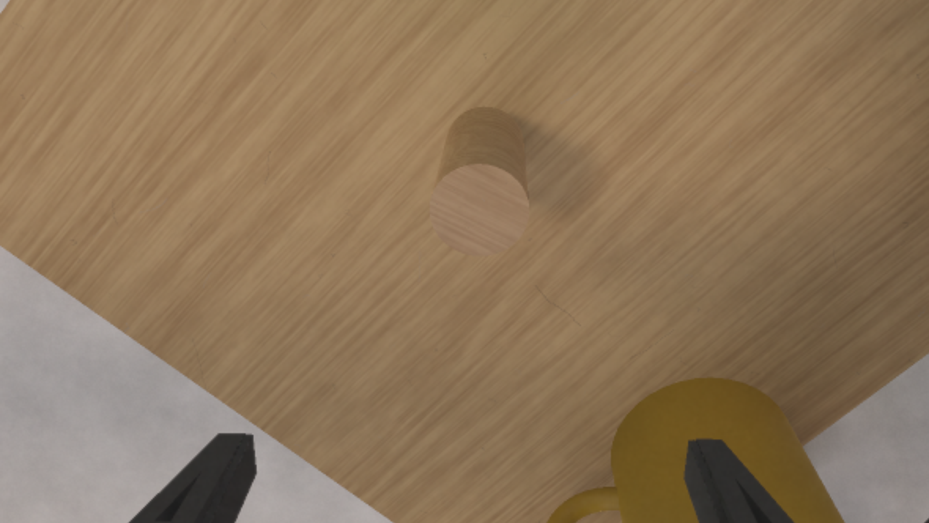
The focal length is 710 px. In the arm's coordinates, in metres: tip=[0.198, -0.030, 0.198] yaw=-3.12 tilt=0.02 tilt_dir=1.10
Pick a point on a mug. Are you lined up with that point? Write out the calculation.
Mug: pixel (662, 459)
Where the gripper would land: (487, 190)
Gap right in the picture ≈ 0.073 m
Gap up in the picture ≈ -0.129 m
Picture right, in the arm's axes = (cos(yaw), sin(yaw)) = (cos(-3.12), sin(-3.12)) = (-1.000, -0.022)
Picture up, in the arm's axes = (-sin(yaw), cos(yaw)) = (0.022, -1.000)
Move = gap right × picture right + gap up × picture up = 0.073 × (-1.000, -0.022) + (-0.129) × (0.022, -1.000) = (-0.076, 0.127) m
New position = tip + move = (0.198, -0.030) + (-0.076, 0.127) = (0.122, 0.097) m
Distance to move = √((-0.076)² + 0.127²) = 0.148 m
Lined up (within 0.02 m)? 0.148 ≥ 0.02, so no
